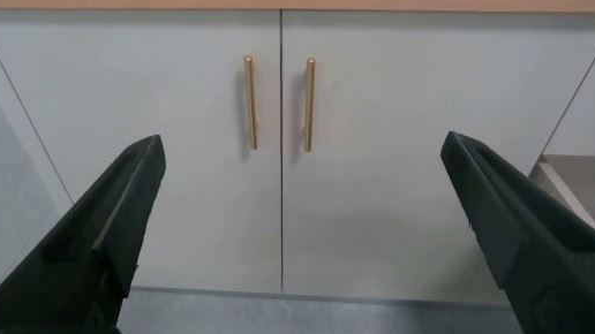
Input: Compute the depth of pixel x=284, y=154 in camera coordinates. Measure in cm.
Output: About 62.1cm.
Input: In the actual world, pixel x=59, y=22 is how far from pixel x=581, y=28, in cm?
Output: About 65.8cm.
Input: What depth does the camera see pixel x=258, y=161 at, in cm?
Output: About 62.9cm.
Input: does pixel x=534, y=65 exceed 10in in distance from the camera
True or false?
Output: True.
